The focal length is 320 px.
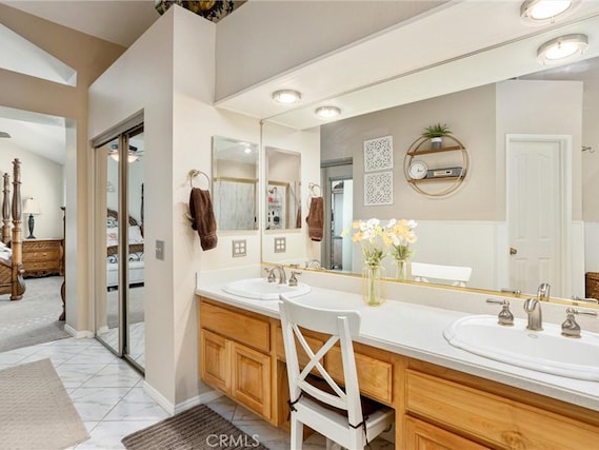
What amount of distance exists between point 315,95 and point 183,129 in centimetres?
91

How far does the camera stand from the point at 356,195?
2107 millimetres

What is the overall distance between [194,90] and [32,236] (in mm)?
7796

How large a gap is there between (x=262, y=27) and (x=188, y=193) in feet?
3.78

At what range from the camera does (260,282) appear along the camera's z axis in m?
2.35

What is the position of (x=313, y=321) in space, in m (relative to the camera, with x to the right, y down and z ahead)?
(0.06, 0.39, 1.29)

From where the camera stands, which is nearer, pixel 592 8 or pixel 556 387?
pixel 556 387

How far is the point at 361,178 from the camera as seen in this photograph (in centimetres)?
208

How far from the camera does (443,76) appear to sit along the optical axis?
1702mm

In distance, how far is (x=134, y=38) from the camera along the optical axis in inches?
148

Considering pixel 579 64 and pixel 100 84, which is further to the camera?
pixel 100 84

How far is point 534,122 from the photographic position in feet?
4.80

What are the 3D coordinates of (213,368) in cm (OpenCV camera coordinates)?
(-57, 95, 217)

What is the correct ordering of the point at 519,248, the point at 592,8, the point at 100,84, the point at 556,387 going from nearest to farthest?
the point at 556,387 → the point at 592,8 → the point at 519,248 → the point at 100,84

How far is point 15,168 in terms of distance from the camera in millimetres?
6040

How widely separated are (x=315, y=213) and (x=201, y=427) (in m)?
1.57

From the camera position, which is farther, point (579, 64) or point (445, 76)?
point (445, 76)

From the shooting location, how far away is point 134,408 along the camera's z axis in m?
2.29

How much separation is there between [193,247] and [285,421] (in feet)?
3.99

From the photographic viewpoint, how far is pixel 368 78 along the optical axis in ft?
6.14

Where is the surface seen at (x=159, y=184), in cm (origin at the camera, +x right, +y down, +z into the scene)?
(-97, -28, 229)

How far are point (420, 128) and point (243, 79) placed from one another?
1.18m

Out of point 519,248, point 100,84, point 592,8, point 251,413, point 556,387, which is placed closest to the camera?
point 556,387
